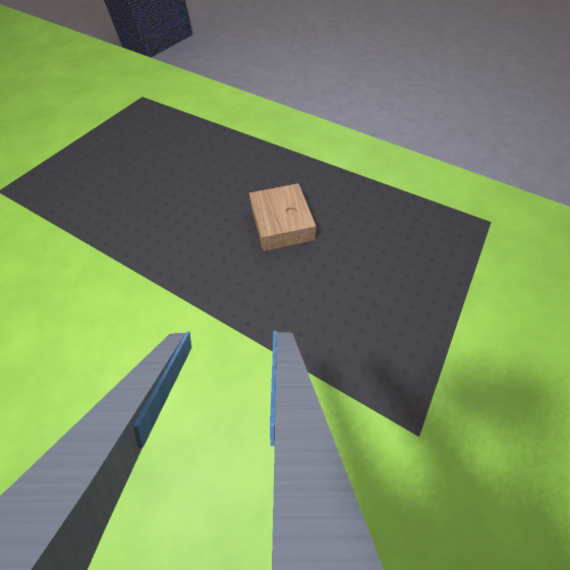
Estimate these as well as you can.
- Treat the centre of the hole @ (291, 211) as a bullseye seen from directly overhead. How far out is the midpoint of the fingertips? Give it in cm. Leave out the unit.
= 22
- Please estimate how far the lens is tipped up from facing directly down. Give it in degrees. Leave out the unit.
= 31
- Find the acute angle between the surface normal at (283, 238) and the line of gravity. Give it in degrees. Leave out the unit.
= 89
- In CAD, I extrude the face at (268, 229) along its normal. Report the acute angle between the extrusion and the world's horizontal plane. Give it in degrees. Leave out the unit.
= 89
